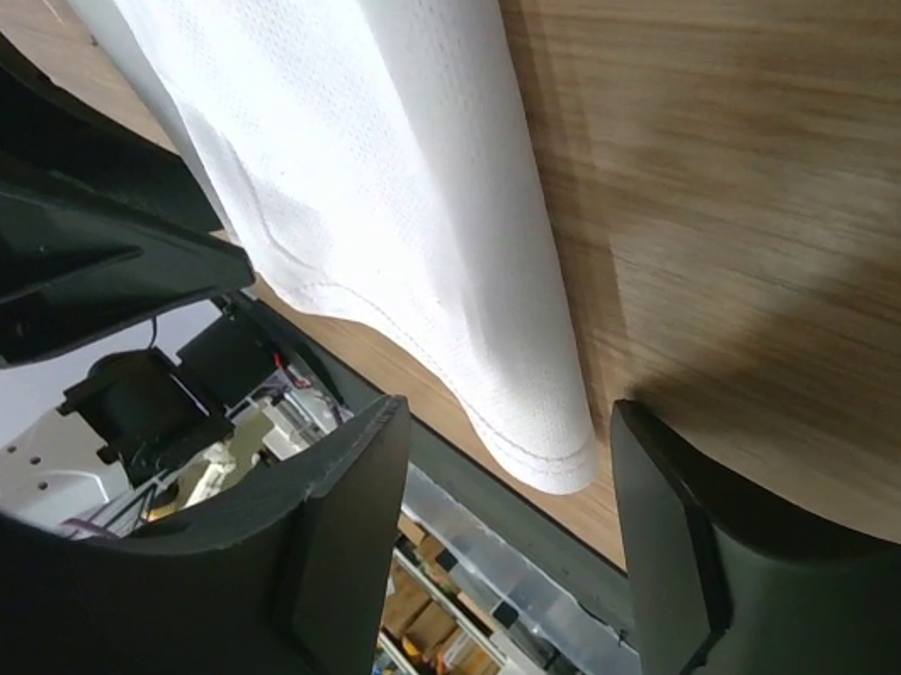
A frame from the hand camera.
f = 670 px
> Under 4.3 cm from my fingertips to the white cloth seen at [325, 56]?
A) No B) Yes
A
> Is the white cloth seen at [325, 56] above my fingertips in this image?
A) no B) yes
B
